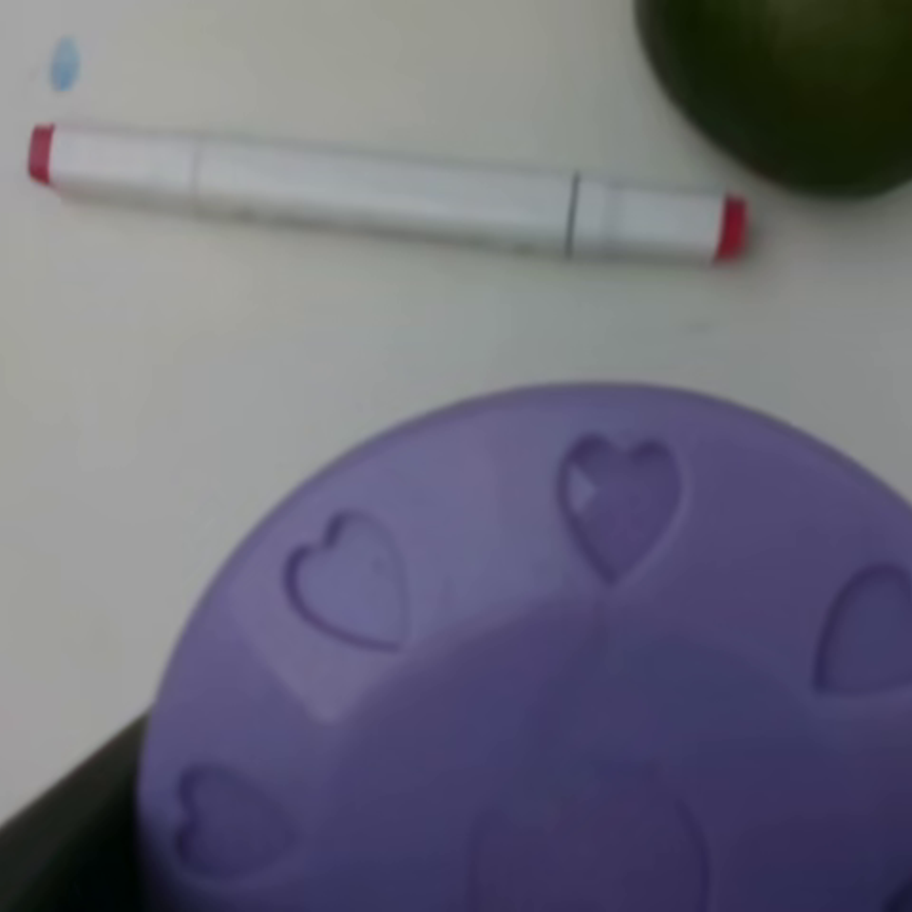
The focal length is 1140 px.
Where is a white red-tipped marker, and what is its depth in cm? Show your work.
Location: (379, 190)
Opposite edges: (27, 154), (747, 234)
Size in pixels = sqrt((747 - 27)^2 + (234 - 154)^2) = 724 px
Actual size ≈ 15.3 cm
Distance = focal length * actual size / size in pixels = 1140 * 15.3 / 724 = 24.1 cm
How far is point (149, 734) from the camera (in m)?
0.097
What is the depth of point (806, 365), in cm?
25.6
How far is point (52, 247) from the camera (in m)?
0.255
